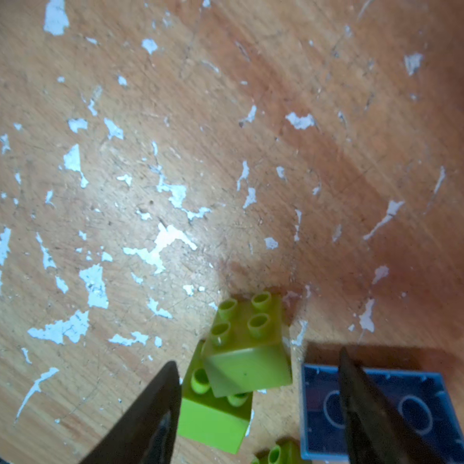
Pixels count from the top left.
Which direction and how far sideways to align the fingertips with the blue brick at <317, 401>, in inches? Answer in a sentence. To be in line with the blue brick at <317, 401>, the fingertips should slide 1.0 inches to the right.
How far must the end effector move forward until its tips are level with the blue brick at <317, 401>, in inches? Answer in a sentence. The gripper's remaining advance to be level with the blue brick at <317, 401> is 0.3 inches.
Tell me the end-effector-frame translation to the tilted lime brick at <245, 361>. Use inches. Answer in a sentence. To land the fingertips on the tilted lime brick at <245, 361>, translate the gripper 0.2 inches to the left, 0.0 inches up and 0.2 inches forward.
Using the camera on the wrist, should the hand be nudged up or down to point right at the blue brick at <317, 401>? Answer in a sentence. The gripper, to aim squarely at the blue brick at <317, 401>, must move in the image down.
